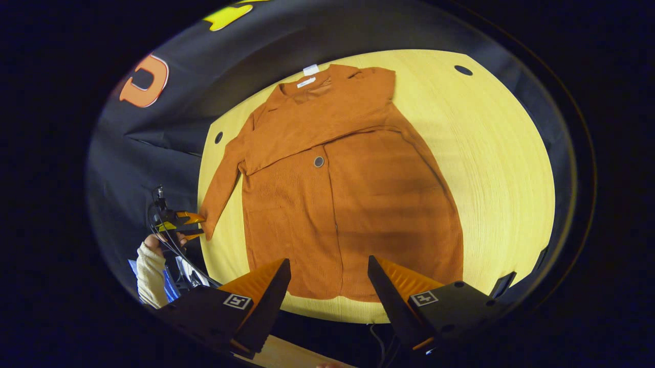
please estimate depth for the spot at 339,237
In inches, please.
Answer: 10.6 inches
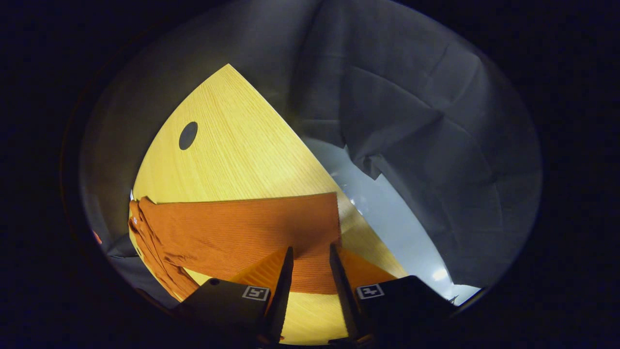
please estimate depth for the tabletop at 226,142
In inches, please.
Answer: 6.6 inches
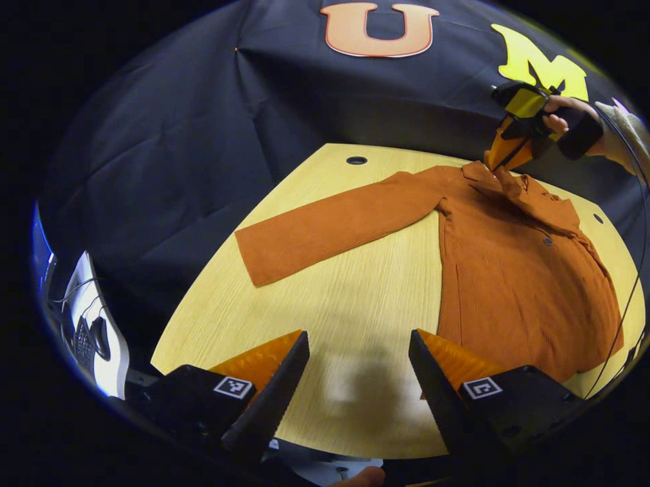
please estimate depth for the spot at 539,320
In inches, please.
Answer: 6.3 inches
